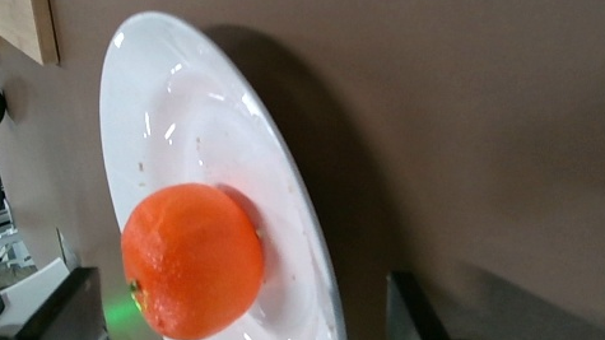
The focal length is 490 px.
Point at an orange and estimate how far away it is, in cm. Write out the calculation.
Position in the image: (192, 262)
Endpoints: (159, 192), (226, 326)
Size in the image = sqrt((226 - 159)^2 + (326 - 192)^2) = 150 px
True size ≈ 6.9 cm
Distance from the camera = focal length * true size / size in the image = 490 * 6.9 / 150 = 22.5 cm
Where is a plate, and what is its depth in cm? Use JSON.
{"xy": [292, 306], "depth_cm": 22.3}
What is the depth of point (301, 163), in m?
0.217
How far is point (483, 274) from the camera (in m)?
0.156
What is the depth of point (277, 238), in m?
0.221
